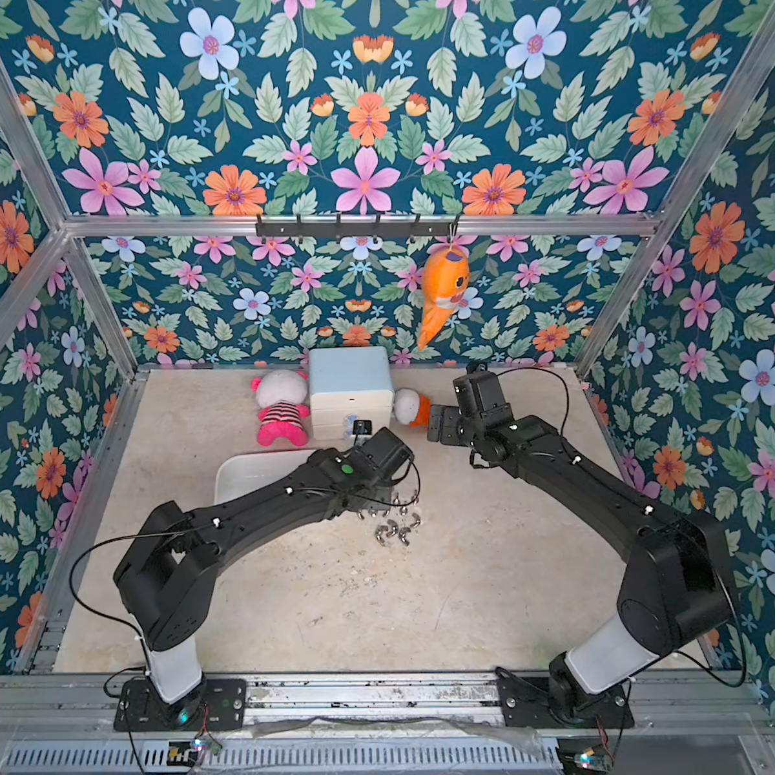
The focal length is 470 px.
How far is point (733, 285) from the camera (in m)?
0.80
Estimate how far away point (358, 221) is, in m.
0.96
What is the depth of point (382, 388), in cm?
97.1
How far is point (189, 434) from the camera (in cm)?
110.2
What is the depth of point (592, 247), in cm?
101.1
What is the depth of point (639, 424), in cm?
105.1
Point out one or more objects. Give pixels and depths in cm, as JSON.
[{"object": "orange hanging fish plush", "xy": [447, 266], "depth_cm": 93.5}, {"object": "black hook rail", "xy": [416, 230], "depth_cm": 93.4}]
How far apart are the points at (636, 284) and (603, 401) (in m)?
0.29
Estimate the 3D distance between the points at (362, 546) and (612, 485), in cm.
50.4
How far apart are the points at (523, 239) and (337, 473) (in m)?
0.71
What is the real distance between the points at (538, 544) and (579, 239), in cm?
63.8
